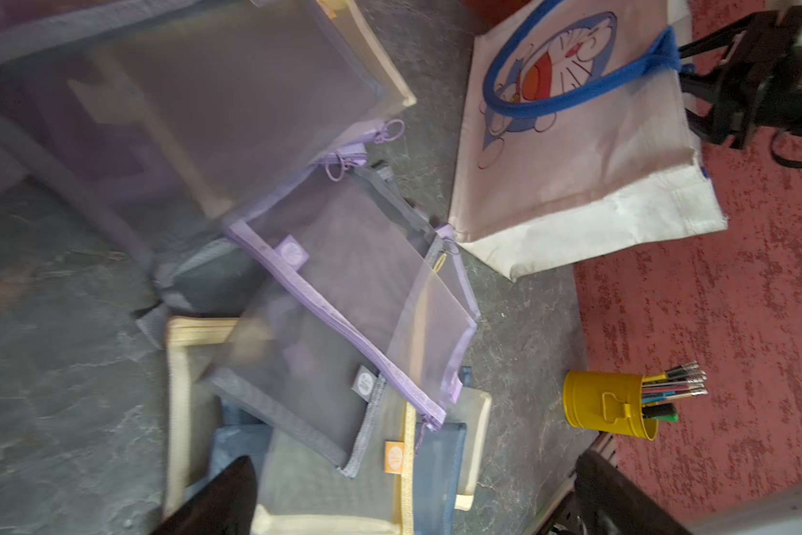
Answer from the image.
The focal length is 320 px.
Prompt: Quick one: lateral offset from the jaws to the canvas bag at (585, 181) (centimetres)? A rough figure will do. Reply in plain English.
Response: The left-right offset of the canvas bag at (585, 181) with respect to the end effector is 15 centimetres to the right.

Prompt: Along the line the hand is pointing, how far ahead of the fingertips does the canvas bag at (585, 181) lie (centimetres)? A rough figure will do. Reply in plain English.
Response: To be level with the canvas bag at (585, 181), the gripper must still advance 24 centimetres.

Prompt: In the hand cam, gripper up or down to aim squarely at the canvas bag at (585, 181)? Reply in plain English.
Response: In my own camera frame, to point at the canvas bag at (585, 181) I have to go up.

